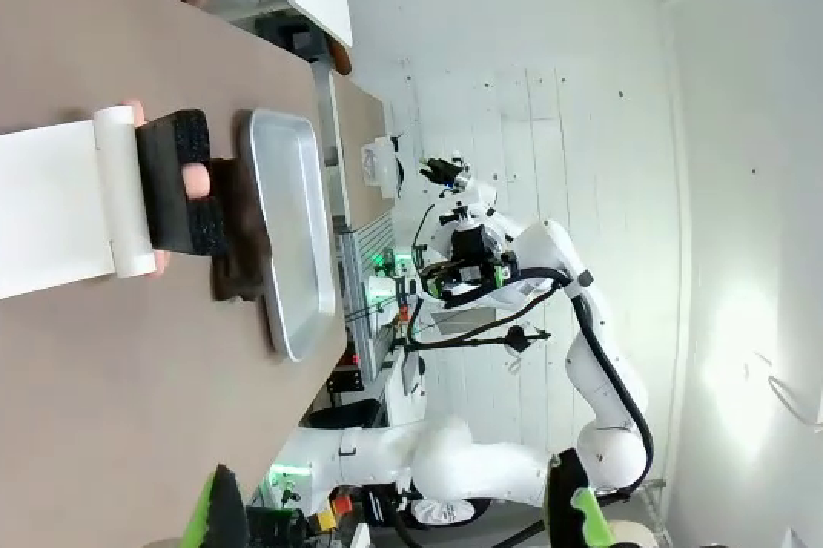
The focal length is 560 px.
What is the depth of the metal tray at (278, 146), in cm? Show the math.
True size ≈ 36.7 cm
Opposite edges: (273, 110), (311, 348)
Apparent size = √((311 − 273)² + (348 − 110)²) = 241 px
Depth = focal length × true size / apparent size = 560 × 36.7 / 241 = 85.3 cm
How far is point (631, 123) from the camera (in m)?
3.316
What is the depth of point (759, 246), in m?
2.292
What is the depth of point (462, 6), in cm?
340.5
